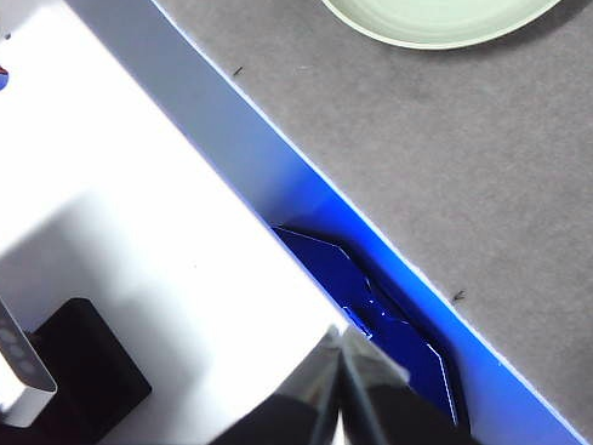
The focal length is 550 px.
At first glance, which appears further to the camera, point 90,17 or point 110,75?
point 90,17

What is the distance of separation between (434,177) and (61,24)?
316 millimetres

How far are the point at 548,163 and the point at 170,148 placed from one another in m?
0.252

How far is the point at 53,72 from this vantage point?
43.9 cm

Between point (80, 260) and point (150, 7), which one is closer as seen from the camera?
point (80, 260)

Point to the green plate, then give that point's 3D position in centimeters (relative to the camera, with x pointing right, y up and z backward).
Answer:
(454, 4), at (10.2, 14.1, -35.2)

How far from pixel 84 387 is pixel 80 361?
0.055ft

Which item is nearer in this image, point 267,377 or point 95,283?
point 267,377

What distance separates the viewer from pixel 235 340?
0.353 meters

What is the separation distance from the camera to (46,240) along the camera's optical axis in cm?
41.1

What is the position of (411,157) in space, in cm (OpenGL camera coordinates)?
(7.3, 4.2, -34.4)

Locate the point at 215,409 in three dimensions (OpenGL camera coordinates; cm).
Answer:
(-5.1, -11.8, -34.9)

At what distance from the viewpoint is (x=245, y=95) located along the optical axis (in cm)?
38.8

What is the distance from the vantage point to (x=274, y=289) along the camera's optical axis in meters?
0.352

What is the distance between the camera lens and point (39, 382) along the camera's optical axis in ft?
0.930

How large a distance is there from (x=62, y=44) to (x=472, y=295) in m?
0.359

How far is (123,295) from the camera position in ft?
1.260

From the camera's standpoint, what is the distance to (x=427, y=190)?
336mm
